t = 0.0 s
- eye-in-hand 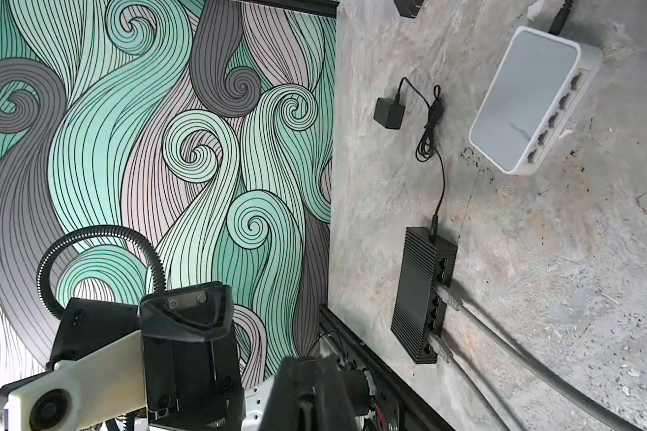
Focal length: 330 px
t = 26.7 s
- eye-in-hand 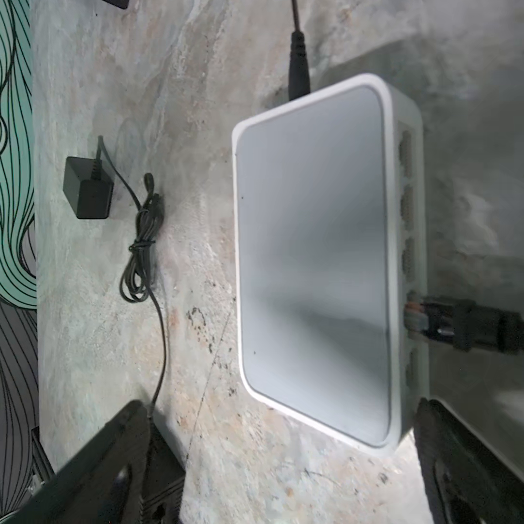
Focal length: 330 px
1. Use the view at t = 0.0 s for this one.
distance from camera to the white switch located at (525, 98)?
275 mm.
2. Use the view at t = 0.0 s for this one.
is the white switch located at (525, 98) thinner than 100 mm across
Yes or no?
Yes.
